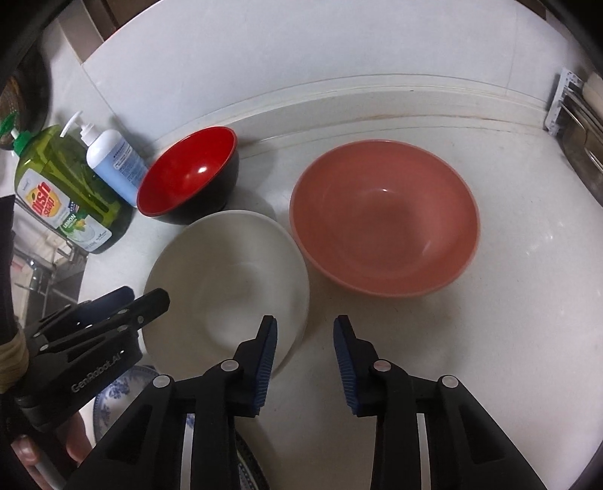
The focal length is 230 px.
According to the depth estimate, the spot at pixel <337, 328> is 10 cm from the camera.
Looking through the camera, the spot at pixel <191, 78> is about 18 cm away.
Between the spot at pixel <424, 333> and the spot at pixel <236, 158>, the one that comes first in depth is the spot at pixel <424, 333>.
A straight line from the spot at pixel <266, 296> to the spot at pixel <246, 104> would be 22 cm long.
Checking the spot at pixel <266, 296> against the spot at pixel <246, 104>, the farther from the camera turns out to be the spot at pixel <246, 104>.
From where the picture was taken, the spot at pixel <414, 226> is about 16 cm away.
